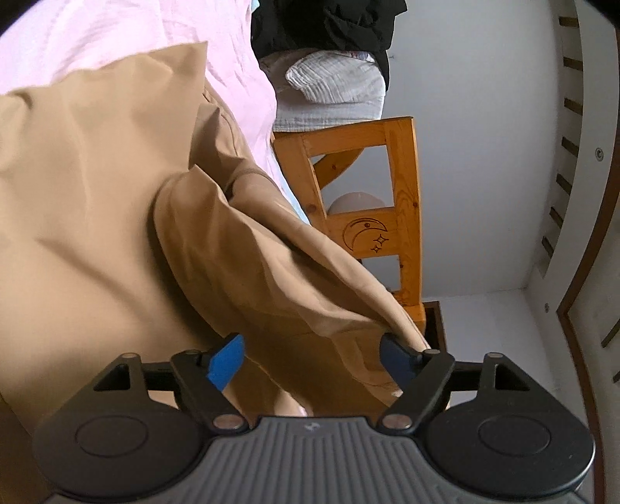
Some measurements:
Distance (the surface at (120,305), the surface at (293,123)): 81.2 cm
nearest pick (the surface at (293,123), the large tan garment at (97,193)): the large tan garment at (97,193)
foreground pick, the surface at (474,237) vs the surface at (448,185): the surface at (448,185)
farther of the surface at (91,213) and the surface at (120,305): the surface at (120,305)
